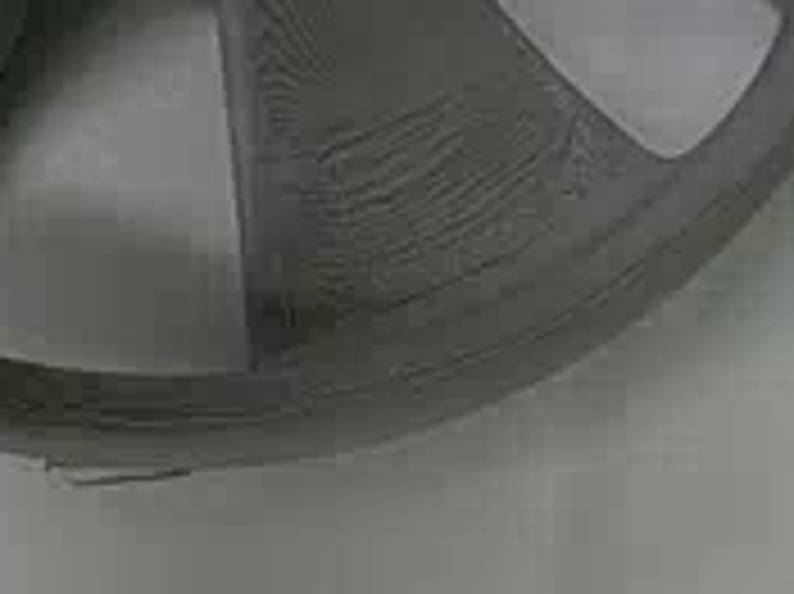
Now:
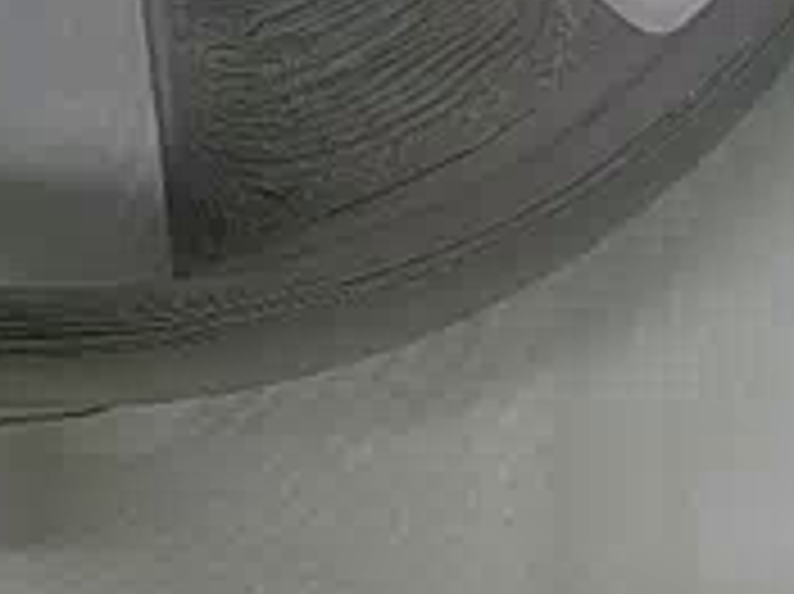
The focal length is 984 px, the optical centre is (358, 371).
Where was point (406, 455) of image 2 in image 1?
[444, 515]
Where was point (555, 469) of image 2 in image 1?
[573, 529]
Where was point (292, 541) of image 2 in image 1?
[347, 587]
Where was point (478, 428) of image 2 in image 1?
[507, 492]
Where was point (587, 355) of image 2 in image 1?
[602, 431]
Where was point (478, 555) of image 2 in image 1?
out of view
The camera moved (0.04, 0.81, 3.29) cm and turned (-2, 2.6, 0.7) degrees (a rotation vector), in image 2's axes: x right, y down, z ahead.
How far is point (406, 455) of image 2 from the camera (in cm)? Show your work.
In image 1: (444, 515)
Lens distortion: small
Without the rotation = (444, 515) rotated by (2, -2.6, -0.7) degrees = (400, 479)
Parallax in y = 479 - 455 = 24 px
Pixels from centre = 479 - 371 = 108 px
Depth = (focal length * move down - pixels from centre * move ahead) / parallax = (984 * 0.81 - 108 * 3.29) / 24 = (797.04 - 355.32) / 24 = 441.72 / 24 = 18.4 cm
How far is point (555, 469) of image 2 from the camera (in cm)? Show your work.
In image 1: (573, 529)
Lens distortion: small
Without the rotation = (573, 529) rotated by (2, -2.6, -0.7) degrees = (527, 490)
Parallax in x = 527 - 555 = -28 px
Pixels from centre = 527 - 358 = 169 px
Depth = (focal length * move right - pixels from centre * move ahead) / parallax = (984 * 0.04 - 169 * 3.29) / (-28) = (39.36 - 556.01) / (-28) = -516.65 / (-28) = 18.5 cm
